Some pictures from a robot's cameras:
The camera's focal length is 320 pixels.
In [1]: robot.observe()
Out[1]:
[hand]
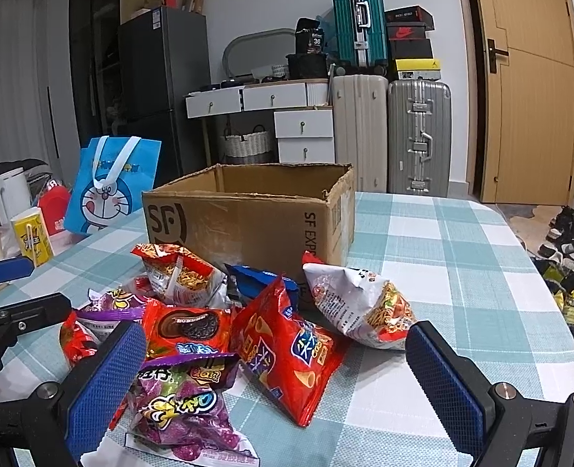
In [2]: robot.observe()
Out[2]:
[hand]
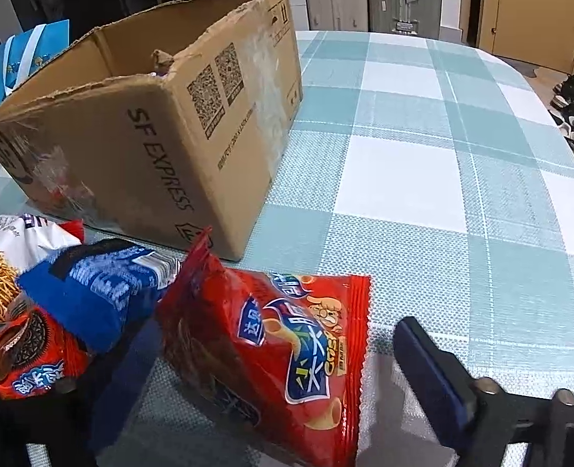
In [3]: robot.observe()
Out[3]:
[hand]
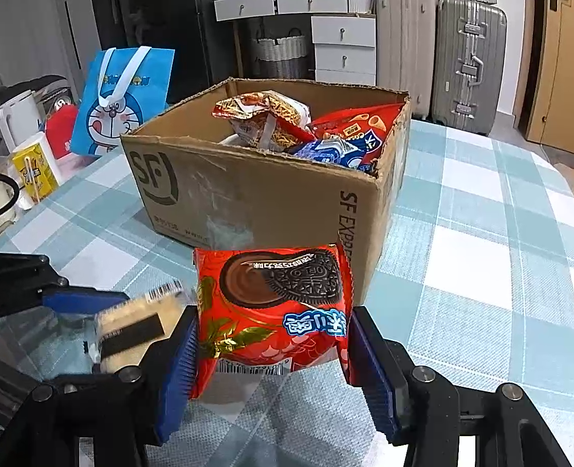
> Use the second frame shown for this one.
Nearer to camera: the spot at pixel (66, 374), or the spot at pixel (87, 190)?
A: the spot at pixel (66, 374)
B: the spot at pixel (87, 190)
A: the spot at pixel (66, 374)
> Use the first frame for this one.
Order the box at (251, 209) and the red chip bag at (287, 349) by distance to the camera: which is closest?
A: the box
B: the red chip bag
B: the red chip bag
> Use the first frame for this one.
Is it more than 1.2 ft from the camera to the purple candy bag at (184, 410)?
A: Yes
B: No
B: No
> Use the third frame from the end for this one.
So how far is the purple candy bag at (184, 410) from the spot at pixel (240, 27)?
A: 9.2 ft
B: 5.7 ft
A: 9.2 ft
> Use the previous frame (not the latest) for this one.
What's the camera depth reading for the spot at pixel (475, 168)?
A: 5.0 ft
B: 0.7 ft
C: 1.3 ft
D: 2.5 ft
B: 0.7 ft
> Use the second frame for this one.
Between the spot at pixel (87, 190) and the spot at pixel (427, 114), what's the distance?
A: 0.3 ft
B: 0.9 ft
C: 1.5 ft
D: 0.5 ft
B: 0.9 ft
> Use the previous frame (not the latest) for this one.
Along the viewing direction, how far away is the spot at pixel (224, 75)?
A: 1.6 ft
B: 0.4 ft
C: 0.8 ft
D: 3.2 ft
B: 0.4 ft
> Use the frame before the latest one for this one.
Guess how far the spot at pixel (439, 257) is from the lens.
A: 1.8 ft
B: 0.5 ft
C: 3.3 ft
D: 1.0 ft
B: 0.5 ft
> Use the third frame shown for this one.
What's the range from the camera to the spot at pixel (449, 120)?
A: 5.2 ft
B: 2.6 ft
A: 5.2 ft
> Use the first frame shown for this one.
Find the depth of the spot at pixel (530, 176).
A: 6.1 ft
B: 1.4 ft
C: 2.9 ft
A: 6.1 ft
